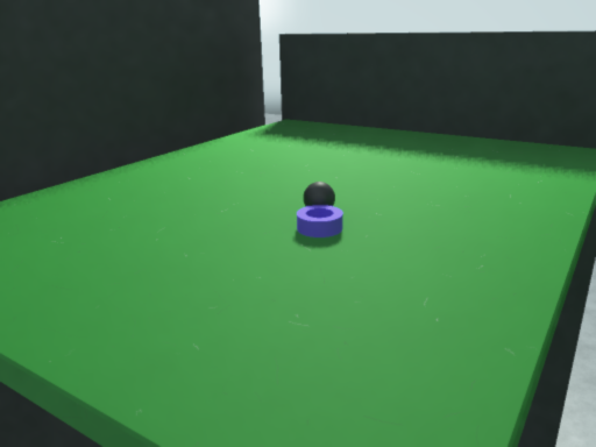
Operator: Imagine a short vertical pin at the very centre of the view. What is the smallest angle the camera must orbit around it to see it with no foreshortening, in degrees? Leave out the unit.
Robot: 22
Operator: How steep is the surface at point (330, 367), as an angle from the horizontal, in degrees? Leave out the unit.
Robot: 0
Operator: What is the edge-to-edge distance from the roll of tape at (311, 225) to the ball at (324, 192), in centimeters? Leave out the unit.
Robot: 0.5
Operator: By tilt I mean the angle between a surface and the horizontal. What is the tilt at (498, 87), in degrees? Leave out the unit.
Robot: 90
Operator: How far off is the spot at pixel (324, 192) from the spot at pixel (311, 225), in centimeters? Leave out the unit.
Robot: 6.4
